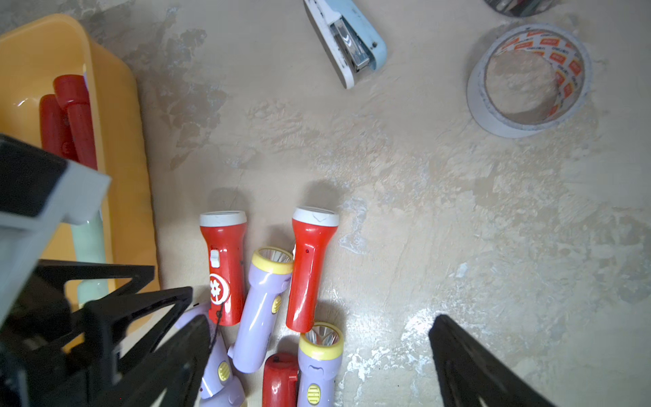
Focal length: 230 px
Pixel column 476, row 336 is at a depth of 23.3 cm.
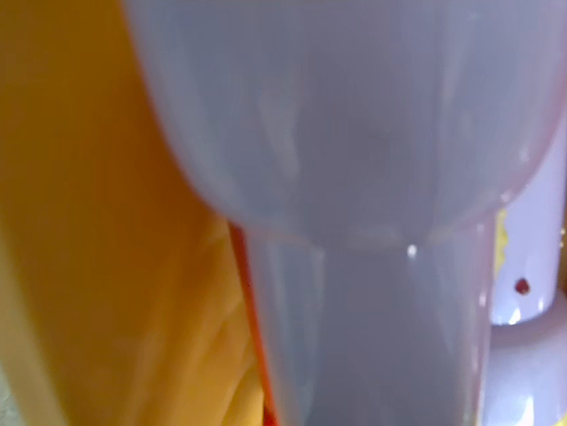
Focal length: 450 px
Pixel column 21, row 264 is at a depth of 7.3 cm.
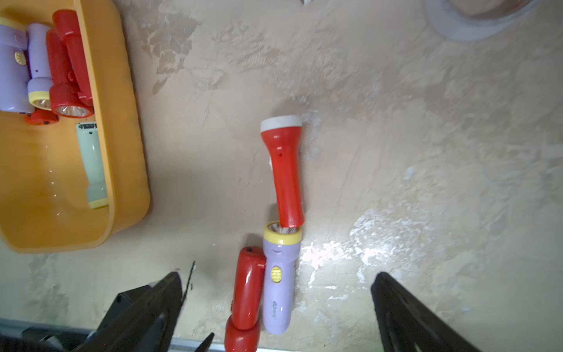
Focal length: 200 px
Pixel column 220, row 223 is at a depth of 28.8 cm.
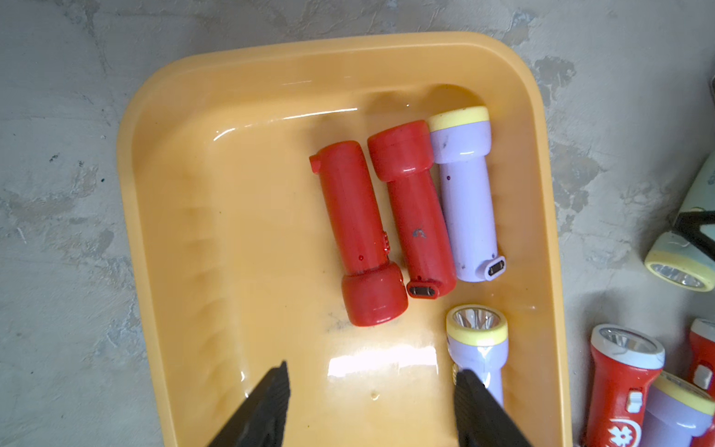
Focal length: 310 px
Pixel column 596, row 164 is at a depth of 25.7 cm.
